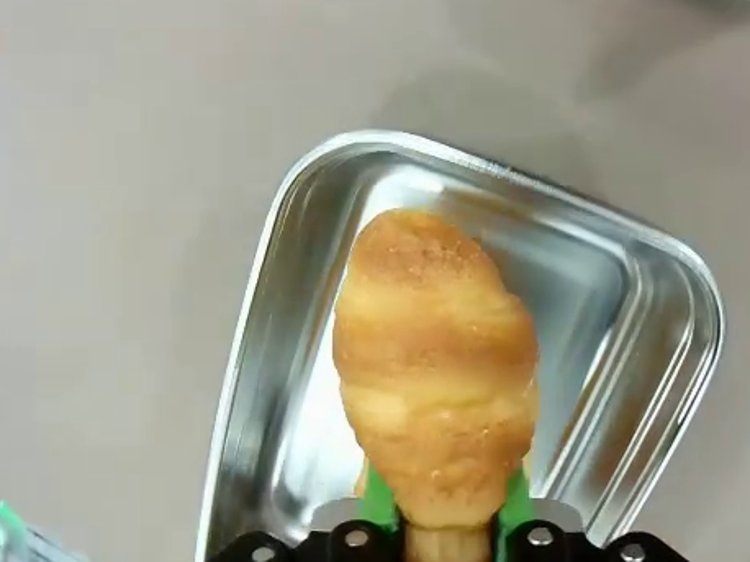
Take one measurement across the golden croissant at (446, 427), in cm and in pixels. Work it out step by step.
Physical span ≈ 3.5 cm
Opposite edges: (362, 445), (537, 409)
Span in pixels = √((537 − 362)² + (445 − 409)²) = 179 px
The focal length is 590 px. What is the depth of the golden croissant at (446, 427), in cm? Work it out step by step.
Depth = focal length × physical span ÷ span in pixels = 590 × 3.5 ÷ 179 = 11.5 cm
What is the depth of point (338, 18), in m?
0.183
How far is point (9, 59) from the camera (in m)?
0.190
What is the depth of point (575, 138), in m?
0.190
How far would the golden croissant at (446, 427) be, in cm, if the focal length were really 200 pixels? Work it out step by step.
Depth = focal length × physical span ÷ span in pixels = 200 × 3.5 ÷ 179 = 3.9 cm
